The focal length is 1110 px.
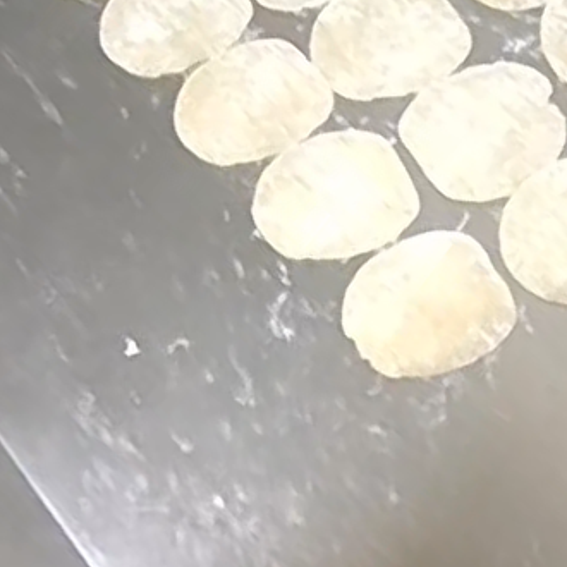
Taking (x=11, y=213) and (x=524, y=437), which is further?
(x=11, y=213)

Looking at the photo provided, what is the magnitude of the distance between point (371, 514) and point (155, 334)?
134mm

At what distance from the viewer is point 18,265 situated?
1.821ft

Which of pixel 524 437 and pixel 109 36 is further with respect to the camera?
pixel 109 36

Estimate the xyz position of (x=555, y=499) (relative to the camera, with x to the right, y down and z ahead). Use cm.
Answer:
(12.2, 9.6, 49.7)

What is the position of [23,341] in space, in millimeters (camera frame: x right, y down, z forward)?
(-124, 27, 540)

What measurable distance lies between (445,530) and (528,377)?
0.082 meters

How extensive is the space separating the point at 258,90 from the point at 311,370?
158 millimetres

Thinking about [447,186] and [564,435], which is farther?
[447,186]

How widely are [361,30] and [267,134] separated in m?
0.082

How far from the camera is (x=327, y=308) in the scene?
54.1cm

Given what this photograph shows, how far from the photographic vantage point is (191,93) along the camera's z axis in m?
0.592

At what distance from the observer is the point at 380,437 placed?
516mm

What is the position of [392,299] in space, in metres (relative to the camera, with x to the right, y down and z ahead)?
(0.053, 0.008, 0.541)

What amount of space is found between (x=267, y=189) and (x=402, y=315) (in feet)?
0.319

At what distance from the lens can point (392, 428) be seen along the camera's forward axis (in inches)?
20.39

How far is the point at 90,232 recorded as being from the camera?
22.21 inches

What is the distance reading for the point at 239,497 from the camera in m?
0.512

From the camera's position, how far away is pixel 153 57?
601 millimetres

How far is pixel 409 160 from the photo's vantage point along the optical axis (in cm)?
56.8

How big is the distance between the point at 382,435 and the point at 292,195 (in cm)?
13.2
